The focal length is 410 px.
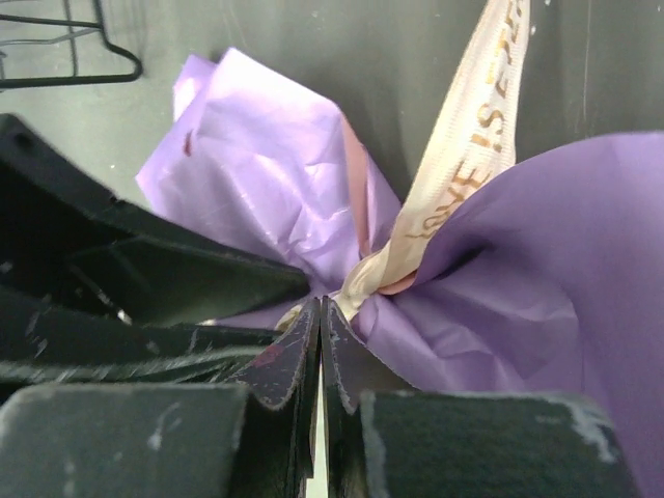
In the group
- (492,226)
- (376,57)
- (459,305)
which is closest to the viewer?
(492,226)

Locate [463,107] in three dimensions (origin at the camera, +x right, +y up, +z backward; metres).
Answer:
(0.033, 0.037, -0.102)

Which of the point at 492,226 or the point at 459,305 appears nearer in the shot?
the point at 492,226

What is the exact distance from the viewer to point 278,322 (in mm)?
171

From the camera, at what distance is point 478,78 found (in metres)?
0.101

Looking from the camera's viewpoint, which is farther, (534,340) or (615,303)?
(534,340)

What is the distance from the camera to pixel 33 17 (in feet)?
1.031

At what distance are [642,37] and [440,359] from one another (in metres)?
0.109

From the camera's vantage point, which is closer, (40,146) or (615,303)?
(615,303)

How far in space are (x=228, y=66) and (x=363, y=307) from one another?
98 millimetres

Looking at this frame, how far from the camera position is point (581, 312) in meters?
0.103

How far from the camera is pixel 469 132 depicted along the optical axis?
4.11 inches

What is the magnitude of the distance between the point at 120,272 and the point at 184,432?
0.133 m

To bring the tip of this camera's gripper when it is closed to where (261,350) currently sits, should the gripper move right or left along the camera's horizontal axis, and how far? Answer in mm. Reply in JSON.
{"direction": "left", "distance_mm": 20}

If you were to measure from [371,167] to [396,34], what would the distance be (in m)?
0.052

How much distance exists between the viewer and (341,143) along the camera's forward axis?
150 millimetres

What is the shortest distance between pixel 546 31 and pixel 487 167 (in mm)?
57

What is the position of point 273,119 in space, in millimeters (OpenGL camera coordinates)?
(-22, 49, -150)

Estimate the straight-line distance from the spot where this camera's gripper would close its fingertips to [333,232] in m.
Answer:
0.034

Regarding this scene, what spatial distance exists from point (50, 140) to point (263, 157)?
319mm

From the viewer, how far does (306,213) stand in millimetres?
171

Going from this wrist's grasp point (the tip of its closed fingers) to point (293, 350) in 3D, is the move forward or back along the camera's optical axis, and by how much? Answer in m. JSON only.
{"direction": "back", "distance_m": 0.055}

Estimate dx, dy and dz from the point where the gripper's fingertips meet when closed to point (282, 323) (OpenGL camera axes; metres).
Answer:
(-0.017, -0.009, -0.019)

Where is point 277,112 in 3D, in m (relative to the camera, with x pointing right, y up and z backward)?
(-0.020, 0.051, -0.149)

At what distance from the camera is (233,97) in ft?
0.484

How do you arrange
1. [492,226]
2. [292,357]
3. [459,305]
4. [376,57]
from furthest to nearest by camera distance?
[376,57] > [459,305] > [492,226] > [292,357]

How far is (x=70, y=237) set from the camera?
13.2 centimetres
